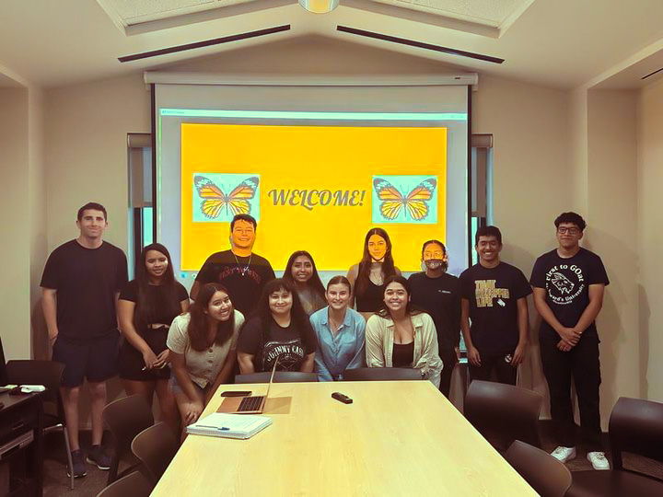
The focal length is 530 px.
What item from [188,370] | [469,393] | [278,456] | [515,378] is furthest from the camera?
[515,378]

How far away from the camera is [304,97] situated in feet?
15.1

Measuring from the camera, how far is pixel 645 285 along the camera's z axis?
4.36 meters

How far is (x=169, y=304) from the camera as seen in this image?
3959 mm

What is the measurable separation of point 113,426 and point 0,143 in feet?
9.74

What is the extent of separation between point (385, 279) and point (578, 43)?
2.23 metres

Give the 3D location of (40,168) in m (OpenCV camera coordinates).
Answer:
(-2.45, -0.67, 4.44)

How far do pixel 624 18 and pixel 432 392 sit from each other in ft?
8.68

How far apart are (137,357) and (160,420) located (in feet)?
1.94

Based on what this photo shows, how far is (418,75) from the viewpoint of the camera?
4.62 m

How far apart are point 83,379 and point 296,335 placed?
172cm

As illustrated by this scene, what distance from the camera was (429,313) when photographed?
13.5 ft

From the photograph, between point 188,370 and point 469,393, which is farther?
point 188,370

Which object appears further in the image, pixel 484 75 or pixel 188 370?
pixel 484 75

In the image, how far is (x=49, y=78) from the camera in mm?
4285

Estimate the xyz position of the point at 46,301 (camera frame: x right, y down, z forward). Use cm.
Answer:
(-215, 40, 396)

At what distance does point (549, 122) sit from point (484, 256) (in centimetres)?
147

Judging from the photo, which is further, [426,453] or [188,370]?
[188,370]

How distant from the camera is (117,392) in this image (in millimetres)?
4500

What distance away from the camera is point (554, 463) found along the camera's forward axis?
184cm

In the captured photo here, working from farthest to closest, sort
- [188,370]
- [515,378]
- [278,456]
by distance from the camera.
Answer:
[515,378], [188,370], [278,456]

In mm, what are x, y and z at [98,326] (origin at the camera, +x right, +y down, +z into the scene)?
(-1755, 585, 3953)

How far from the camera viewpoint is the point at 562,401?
13.5 ft
